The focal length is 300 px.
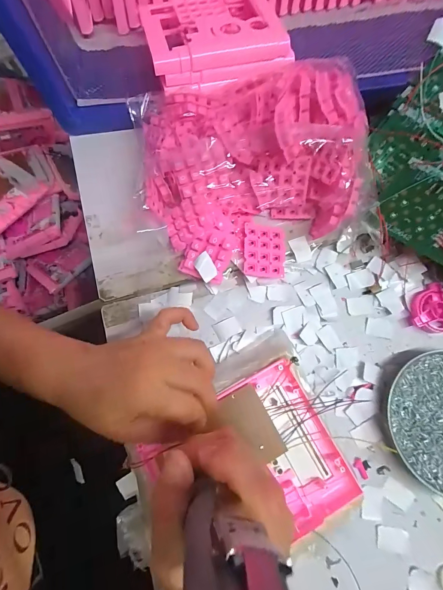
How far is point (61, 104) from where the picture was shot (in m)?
0.356

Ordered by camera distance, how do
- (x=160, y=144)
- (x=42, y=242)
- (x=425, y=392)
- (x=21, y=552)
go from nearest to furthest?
(x=21, y=552) < (x=160, y=144) < (x=425, y=392) < (x=42, y=242)

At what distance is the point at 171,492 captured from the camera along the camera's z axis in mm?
159

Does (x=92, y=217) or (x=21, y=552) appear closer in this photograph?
(x=21, y=552)

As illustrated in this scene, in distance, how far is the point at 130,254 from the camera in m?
0.345

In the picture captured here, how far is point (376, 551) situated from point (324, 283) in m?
0.266

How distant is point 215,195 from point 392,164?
7.79 inches

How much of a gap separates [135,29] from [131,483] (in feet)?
1.933

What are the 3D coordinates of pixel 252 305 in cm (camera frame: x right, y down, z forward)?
(3.5, 1.1, 35.4)

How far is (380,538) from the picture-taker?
1.031 ft

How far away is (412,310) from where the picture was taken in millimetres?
358

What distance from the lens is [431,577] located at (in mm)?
311

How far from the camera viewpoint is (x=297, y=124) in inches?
12.06

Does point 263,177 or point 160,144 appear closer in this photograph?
point 160,144

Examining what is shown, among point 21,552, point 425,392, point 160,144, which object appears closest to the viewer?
point 21,552

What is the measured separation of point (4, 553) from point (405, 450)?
348 millimetres

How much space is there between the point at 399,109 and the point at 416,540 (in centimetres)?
43.2

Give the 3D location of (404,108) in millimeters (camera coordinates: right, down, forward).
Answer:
(190, -195, 310)

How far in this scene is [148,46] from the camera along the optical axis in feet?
1.304

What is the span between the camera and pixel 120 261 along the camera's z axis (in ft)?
1.130

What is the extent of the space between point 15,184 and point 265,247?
0.595m

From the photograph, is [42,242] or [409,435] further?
[42,242]

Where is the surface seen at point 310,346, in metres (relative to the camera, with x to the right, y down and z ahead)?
(0.099, 0.057, 0.345)
